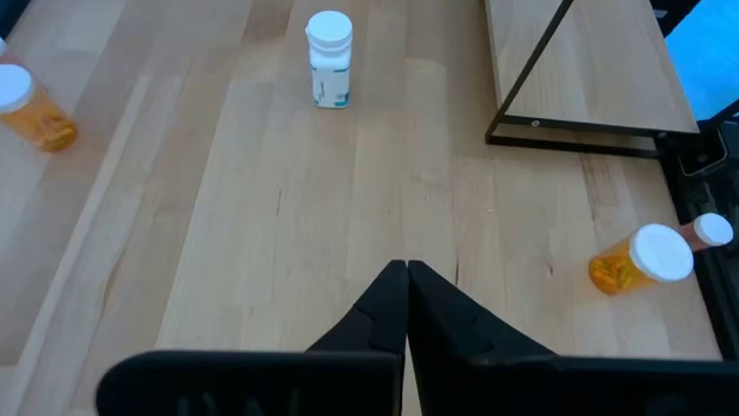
The Euclidean distance from the surface at (650,196) to the surface at (85,397) measures 533 millimeters.
The surface at (85,397) lies at roughly 273 millimeters from the camera.
The estimated distance from the surface at (139,129) to the surface at (416,50) is 310 millimeters.
Between the surface at (650,196) and the surface at (416,50), the object deeper in the scene is the surface at (416,50).
From where the picture was taken, the surface at (536,243) is about 353 millimeters away.
Measured point to point, the surface at (263,91) and the surface at (679,317) are 456 millimeters apart.
The surface at (263,91) lies at roughly 403 millimeters from the camera.
The surface at (679,317) lies at roughly 334 millimeters from the camera.
